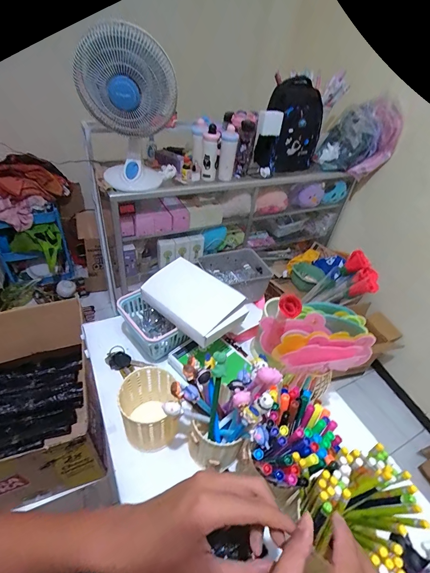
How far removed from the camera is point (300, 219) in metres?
1.947

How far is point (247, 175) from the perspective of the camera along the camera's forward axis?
1495mm

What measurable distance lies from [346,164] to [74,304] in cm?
159.6

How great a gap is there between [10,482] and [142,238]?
102.0 cm

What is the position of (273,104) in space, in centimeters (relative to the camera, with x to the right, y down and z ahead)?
(30.2, -93.1, 151.2)

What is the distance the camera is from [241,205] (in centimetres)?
156.9

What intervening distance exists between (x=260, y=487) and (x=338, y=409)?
32.2 cm

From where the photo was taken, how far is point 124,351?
0.567 metres

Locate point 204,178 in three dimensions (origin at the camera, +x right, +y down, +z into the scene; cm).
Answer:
(-4.9, -50.7, 138.1)

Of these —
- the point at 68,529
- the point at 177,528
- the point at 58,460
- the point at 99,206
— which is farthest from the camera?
the point at 99,206

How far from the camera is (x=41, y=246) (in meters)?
1.817

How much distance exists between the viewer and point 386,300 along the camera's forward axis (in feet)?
6.460

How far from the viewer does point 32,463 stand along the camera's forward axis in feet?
1.870

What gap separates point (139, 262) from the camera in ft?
4.853

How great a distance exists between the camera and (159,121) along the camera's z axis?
1.242 metres

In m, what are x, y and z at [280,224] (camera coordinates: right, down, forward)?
(0.422, -0.399, 1.910)

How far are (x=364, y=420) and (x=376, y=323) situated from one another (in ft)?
1.884

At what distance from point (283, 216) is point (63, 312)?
144.7 centimetres

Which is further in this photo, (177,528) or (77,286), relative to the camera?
(77,286)

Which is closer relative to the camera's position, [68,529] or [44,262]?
[68,529]

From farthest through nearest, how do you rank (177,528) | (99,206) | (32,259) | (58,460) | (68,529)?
(32,259) → (99,206) → (58,460) → (68,529) → (177,528)

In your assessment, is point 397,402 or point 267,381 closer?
point 267,381

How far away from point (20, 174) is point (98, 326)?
4.786 ft
